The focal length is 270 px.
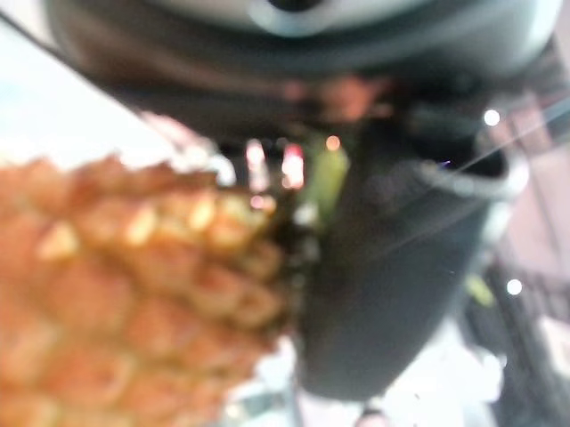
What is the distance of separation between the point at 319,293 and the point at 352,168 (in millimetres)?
34

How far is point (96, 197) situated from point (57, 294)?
29mm

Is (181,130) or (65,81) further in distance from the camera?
(65,81)

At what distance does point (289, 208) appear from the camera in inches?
3.47

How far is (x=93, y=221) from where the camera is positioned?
0.075 m

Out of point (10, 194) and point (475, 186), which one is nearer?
point (475, 186)

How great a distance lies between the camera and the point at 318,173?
0.286 ft

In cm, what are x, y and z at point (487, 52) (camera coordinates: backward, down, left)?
(-4.6, -2.9, -3.2)

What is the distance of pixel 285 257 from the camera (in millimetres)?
81

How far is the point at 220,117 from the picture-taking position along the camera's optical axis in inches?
2.47

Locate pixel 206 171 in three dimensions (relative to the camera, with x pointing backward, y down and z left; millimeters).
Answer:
(-90, -17, 30)

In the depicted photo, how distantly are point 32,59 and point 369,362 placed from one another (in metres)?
0.306

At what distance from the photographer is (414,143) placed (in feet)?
0.179

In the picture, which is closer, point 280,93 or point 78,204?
point 280,93

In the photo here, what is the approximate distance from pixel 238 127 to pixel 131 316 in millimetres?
54

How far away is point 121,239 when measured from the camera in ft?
0.247

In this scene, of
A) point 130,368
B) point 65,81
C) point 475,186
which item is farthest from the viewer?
point 65,81

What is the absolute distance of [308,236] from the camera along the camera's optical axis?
0.082 m

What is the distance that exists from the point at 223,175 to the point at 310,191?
3.2cm

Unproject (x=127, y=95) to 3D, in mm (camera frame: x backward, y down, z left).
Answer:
(-64, -30, 40)

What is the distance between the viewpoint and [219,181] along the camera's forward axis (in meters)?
0.088

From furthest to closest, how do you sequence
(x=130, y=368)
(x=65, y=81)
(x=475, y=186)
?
(x=65, y=81) → (x=130, y=368) → (x=475, y=186)

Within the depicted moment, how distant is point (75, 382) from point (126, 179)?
2.14 inches
